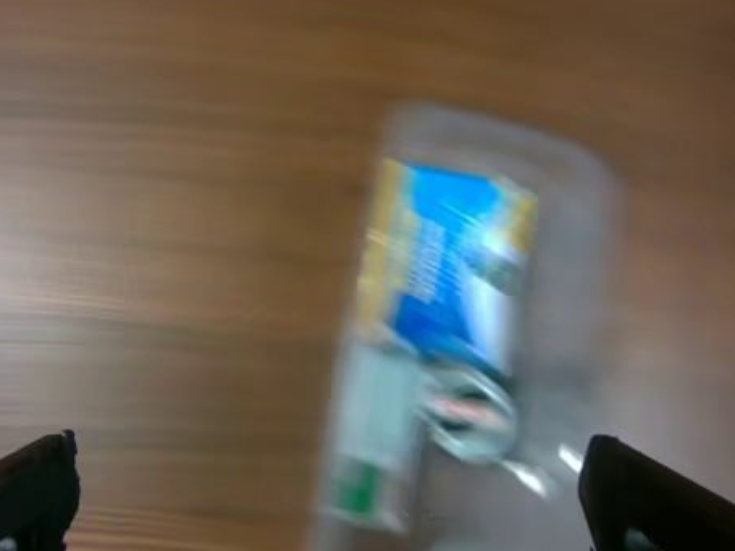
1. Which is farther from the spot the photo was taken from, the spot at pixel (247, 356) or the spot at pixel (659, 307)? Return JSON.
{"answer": "spot at pixel (659, 307)"}
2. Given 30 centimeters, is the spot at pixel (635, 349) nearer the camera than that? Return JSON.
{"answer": false}
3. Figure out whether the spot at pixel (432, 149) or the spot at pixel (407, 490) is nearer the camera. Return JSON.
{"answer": "spot at pixel (407, 490)"}
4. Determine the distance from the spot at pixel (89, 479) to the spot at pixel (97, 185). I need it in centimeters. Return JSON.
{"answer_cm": 19.7}
